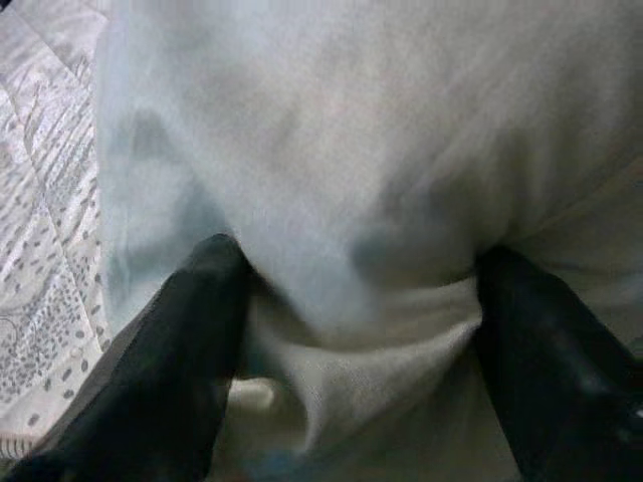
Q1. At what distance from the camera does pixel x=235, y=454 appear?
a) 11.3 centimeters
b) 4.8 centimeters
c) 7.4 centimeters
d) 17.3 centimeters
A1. c

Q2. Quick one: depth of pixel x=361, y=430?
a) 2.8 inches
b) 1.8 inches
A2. a

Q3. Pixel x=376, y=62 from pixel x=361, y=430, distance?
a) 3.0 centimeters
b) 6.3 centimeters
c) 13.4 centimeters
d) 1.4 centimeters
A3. b

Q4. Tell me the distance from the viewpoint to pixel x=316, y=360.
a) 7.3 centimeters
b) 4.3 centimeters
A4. a

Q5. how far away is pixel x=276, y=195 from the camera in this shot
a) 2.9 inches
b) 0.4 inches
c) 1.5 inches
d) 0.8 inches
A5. a

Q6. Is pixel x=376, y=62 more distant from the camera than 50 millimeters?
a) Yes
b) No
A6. a

